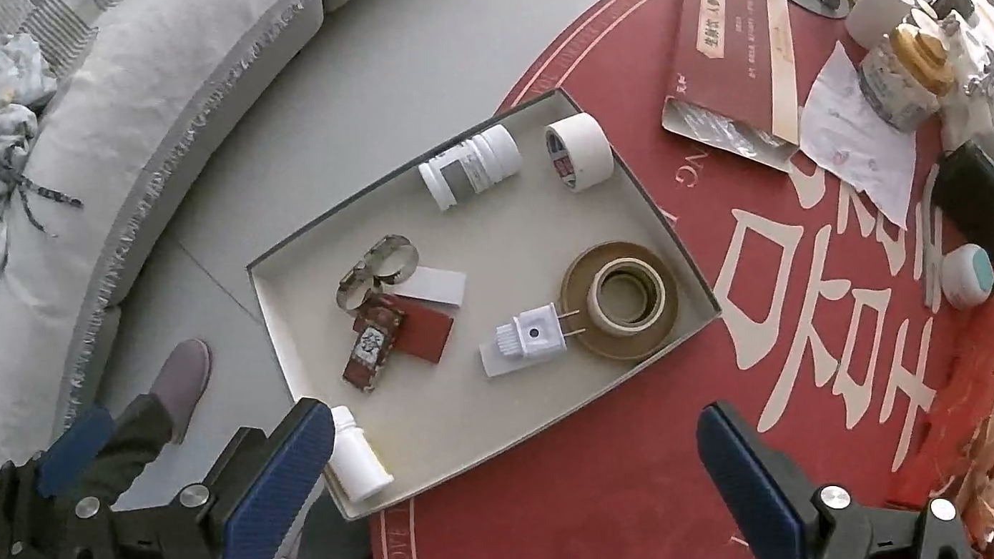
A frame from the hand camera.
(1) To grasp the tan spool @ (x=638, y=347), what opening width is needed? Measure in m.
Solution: 0.083 m
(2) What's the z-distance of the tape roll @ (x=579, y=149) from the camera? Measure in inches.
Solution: 11.2 in
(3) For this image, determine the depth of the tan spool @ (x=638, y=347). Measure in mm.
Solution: 286 mm
